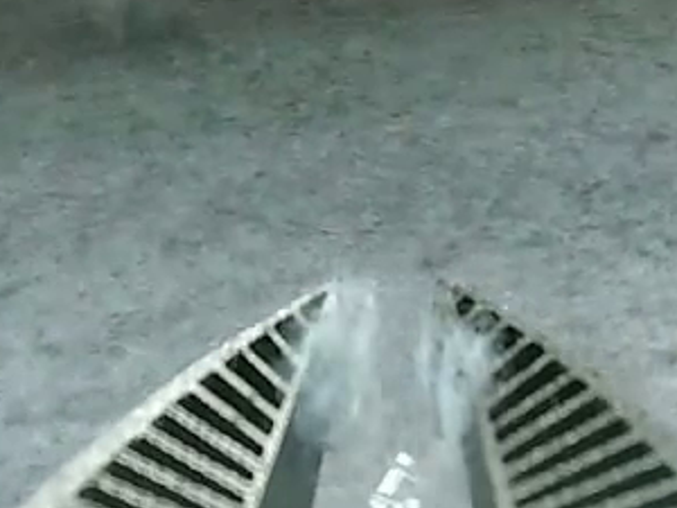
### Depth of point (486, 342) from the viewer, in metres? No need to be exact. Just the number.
0.12

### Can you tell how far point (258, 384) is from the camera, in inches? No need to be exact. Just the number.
5

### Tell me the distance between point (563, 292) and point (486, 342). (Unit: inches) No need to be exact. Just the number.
6

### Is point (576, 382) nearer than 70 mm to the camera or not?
No.

